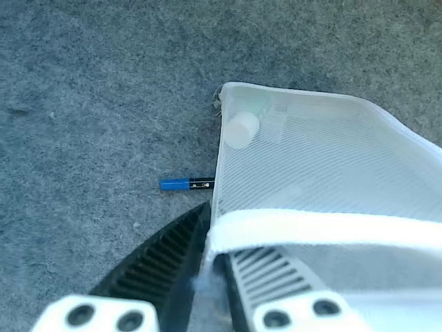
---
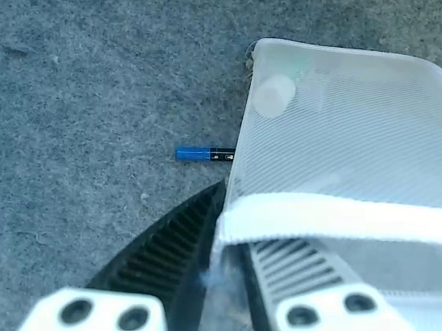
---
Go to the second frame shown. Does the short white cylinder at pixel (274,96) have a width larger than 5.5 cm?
no

